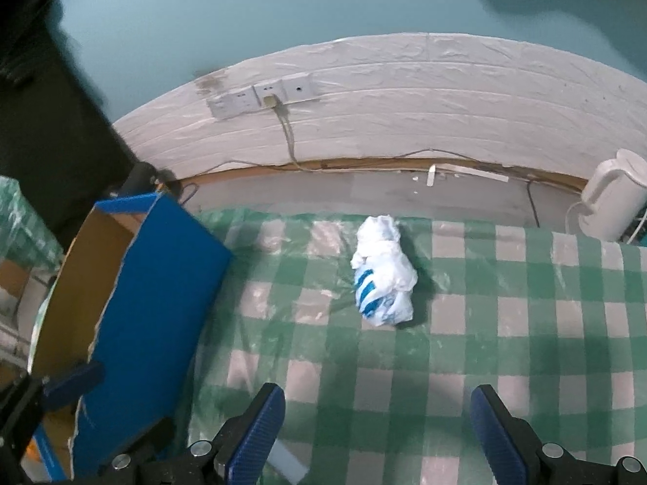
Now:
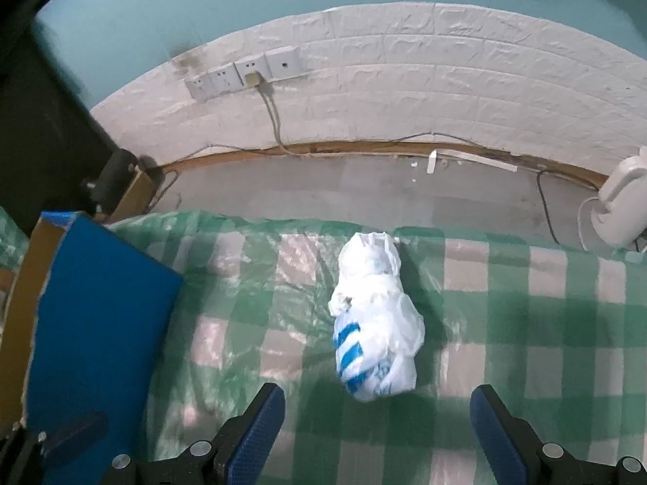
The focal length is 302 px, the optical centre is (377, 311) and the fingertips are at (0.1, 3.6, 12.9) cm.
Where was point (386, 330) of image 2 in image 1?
[391, 271]
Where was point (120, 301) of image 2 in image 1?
[187, 264]
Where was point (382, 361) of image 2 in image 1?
[388, 295]
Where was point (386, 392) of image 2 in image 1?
[391, 318]
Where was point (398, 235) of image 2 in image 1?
[399, 220]
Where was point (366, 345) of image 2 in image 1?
[377, 282]
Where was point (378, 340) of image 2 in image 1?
[385, 279]
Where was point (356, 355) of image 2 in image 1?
[371, 289]
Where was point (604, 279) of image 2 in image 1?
[558, 249]
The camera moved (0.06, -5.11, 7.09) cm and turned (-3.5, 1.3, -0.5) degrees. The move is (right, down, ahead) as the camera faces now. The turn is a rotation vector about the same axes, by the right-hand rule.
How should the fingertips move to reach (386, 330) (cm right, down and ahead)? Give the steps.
In image 1: (391, 271)
Lens distortion: small
Without the rotation = (391, 271) rotated by (3.5, -1.3, 0.5) degrees = (385, 252)
Disparity in y = 252 - 330 = -78 px
Pixels from centre = 252 - 311 = -59 px
Depth = (focal length × move down - pixels from centre × move ahead) / disparity = (302 × (-5.11) - (-59) × 7.09) / (-78) = (-1543.22 - (-418.31)) / (-78) = -1124.91 / (-78) = 14.4 cm
Right of the camera = (x - centre x) × depth / focal length = (386 - 377) × 14.4 / 302 = 0.4 cm
Down from the camera = (y - centre y) × depth / focal length = (330 - 311) × 14.4 / 302 = 0.9 cm
Offset = (right, down, depth) - fingertips = (0.4, 0.9, 14.4) - (0.1, 3.6, 12.9) = (0.3, -2.7, 1.5) cm
Would closing now pinch that exact spot? no
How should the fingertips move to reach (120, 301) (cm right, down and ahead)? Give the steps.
In image 1: (187, 264)
Lens distortion: too large to triangulate
Depth by eye ≈ 15.0 cm
Right of the camera ≈ -17.6 cm
Down from the camera ≈ -0.7 cm
Offset = (right, down, depth) - fingertips = (-17.6, -0.7, 15.0) - (0.1, 3.6, 12.9) = (-17.7, -4.3, 2.1) cm
Would closing now pinch that exact spot? no
